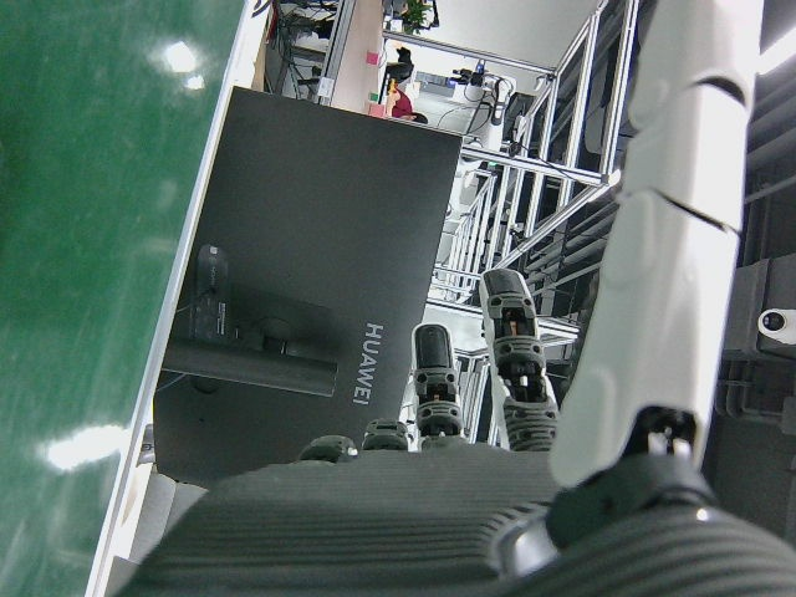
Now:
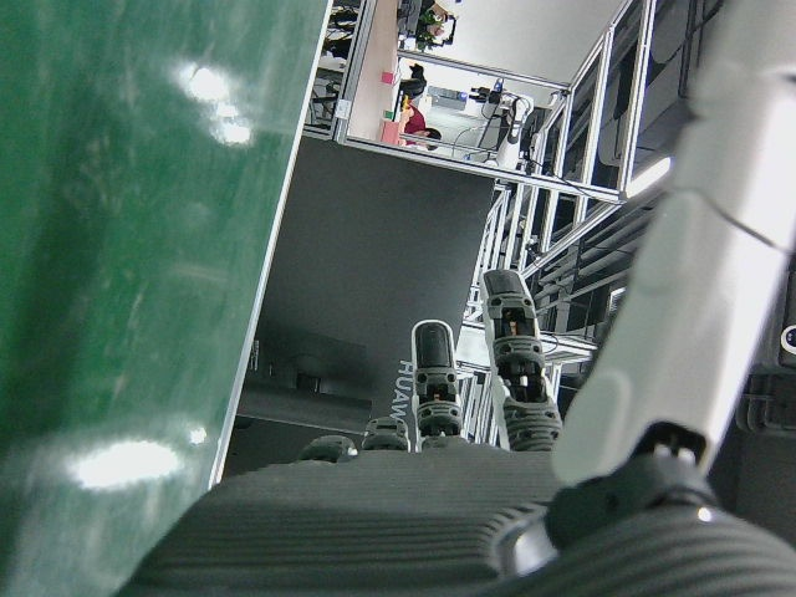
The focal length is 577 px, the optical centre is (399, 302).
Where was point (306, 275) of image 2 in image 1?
[273, 236]
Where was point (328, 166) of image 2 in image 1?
[295, 123]
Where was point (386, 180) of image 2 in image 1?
[353, 139]
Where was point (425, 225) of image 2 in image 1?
[393, 185]
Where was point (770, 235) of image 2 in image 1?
moved
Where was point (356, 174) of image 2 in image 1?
[323, 132]
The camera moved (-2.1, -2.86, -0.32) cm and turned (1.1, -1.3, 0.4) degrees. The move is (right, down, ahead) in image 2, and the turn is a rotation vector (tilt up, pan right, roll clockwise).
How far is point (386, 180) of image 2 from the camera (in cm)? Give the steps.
In image 1: (353, 139)
Lens distortion: small
Without the rotation = (353, 139) rotated by (-1.1, 1.3, -0.4) degrees = (365, 151)
Shift in y = 151 − 180 = -29 px
Pixels from centre = 151 − 302 = -151 px
Depth = (focal length × move down − pixels from centre × move ahead) / shift = (577 × (-2.86) − (-151) × (-0.32)) / (-29) = (-1650.22 − 48.32) / (-29) = -1698.54 / (-29) = 58.6 cm
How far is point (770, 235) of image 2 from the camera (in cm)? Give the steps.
In image 1: it moved, so can't triangulate
Depth by eye ≈ 7.1 cm
